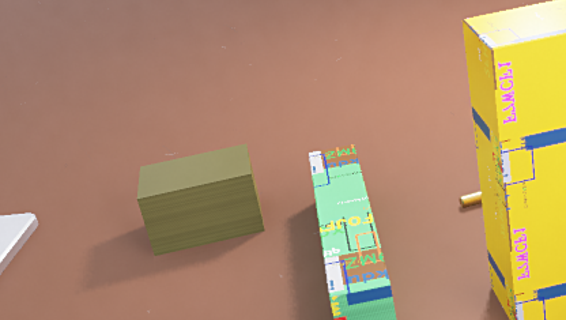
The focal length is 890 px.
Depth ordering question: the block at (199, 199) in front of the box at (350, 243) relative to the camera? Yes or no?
no
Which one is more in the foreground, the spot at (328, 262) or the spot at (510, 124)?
spot at (510, 124)
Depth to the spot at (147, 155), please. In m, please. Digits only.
0.906
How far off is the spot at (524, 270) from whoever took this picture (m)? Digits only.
0.523
